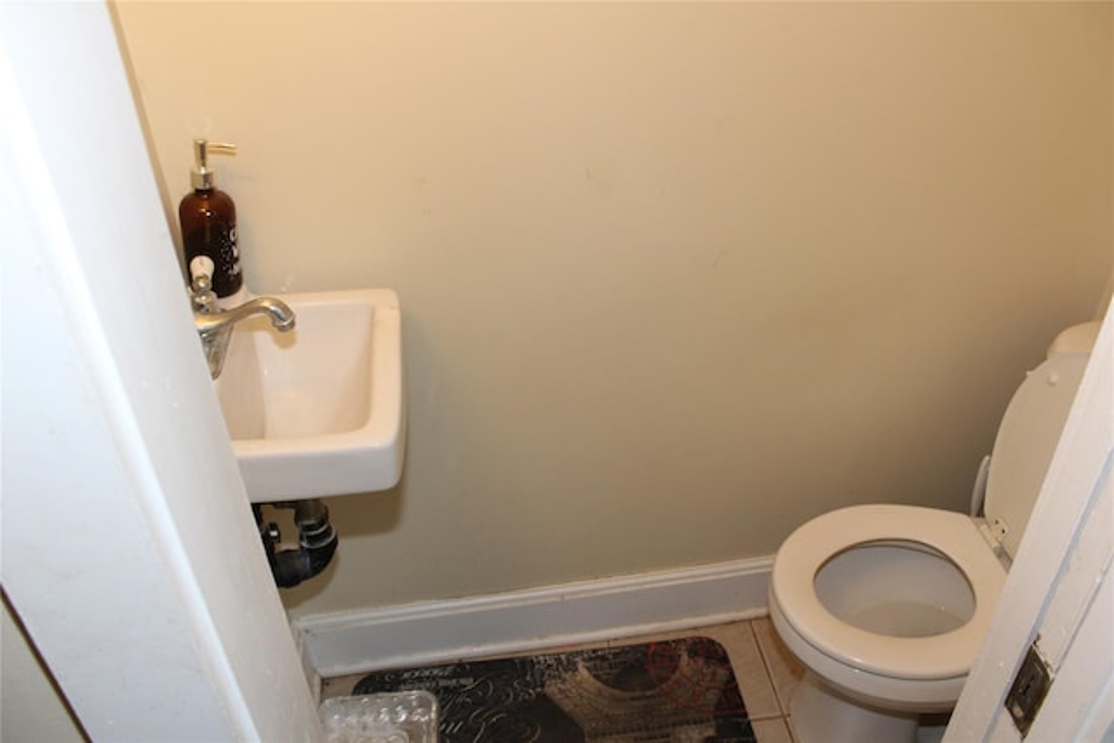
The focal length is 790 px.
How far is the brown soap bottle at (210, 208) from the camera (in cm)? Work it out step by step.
Edges: (210, 141), (218, 298)
Physical size ~ 22.1 cm
Apparent size = sqrt((218 - 210)**2 + (298 - 141)**2) = 157 px
Depth = focal length * physical size / apparent size = 790 * 22.1 / 157 = 111.2 cm
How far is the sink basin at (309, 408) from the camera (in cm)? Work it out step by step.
Edges: (309, 292), (309, 499)
Physical size ~ 31.6 cm
Apparent size = 499 - 292 = 207 px
Depth = focal length * physical size / apparent size = 790 * 31.6 / 207 = 120.6 cm
